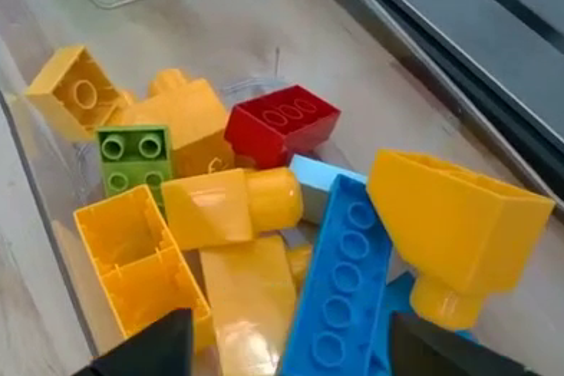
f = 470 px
Input: To push the green block at (128, 174) away from the blue studded plastic block at (329, 345), which side of the green block at (128, 174) does my hand go on, left or right, from the camera's view?
Output: Right.
Input: If the green block at (128, 174) were pushed sideways until it fit snugly against the blue studded plastic block at (329, 345), which way would it travel in the photo, left or right?
Output: Right.
Input: In standard image coordinates, where y grows downward, which of the green block at (128, 174) or the yellow block at (246, 267) has the smaller y value?
Output: The green block.
